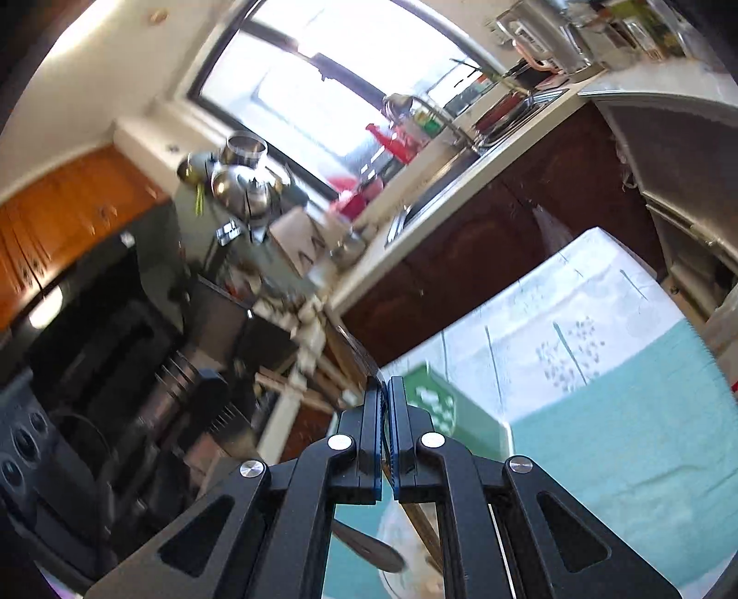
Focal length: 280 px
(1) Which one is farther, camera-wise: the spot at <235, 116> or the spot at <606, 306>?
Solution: spot at <235, 116>
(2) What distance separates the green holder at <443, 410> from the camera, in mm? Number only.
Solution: 231
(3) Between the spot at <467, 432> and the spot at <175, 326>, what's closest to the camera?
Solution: spot at <467, 432>
